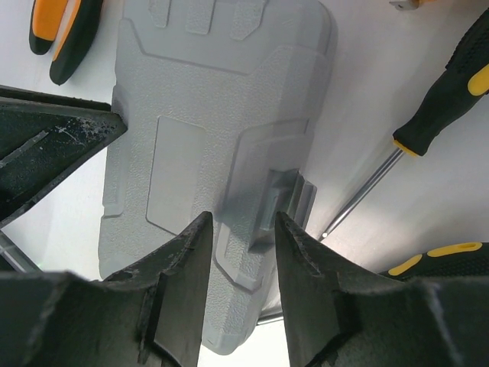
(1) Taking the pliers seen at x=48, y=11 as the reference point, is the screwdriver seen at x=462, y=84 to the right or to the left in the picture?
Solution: right
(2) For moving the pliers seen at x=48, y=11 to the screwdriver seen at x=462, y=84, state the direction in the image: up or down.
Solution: down
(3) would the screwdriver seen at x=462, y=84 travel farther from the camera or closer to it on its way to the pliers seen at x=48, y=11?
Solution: farther
